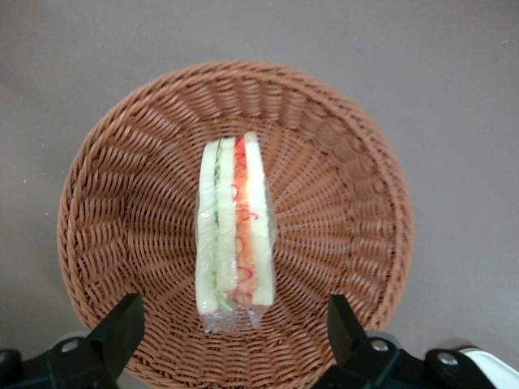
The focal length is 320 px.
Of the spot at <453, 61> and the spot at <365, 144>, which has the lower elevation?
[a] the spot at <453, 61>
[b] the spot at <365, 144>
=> [a]
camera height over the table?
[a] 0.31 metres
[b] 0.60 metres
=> [a]
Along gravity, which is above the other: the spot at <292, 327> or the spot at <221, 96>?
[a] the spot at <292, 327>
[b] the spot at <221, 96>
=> [b]
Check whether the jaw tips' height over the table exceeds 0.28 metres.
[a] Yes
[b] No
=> [b]
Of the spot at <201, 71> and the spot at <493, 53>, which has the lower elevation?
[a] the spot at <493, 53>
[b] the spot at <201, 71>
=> [a]
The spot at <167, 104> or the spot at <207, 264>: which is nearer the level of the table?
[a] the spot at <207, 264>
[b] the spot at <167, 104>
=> [b]
